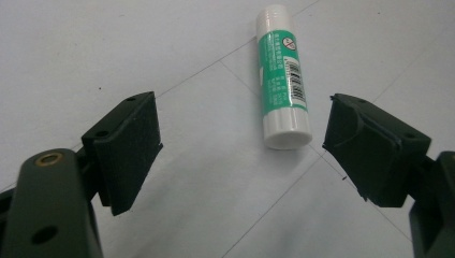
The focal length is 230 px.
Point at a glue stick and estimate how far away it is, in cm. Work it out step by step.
Location: (284, 109)
Edges: (259, 78), (301, 75)
Apparent size = sqrt((301 - 259)^2 + (78 - 75)^2) = 42 px
Physical size ≈ 2.4 cm
Distance from the camera = focal length * physical size / apparent size = 230 * 2.4 / 42 = 13.1 cm
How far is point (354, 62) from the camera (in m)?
0.17
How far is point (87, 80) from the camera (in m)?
0.15
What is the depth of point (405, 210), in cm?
12.7
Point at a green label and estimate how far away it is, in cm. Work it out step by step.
Location: (281, 83)
Edges: (260, 73), (299, 69)
Apparent size = sqrt((299 - 260)^2 + (73 - 69)^2) = 39 px
Physical size ≈ 2.3 cm
Distance from the camera = focal length * physical size / apparent size = 230 * 2.3 / 39 = 13.6 cm
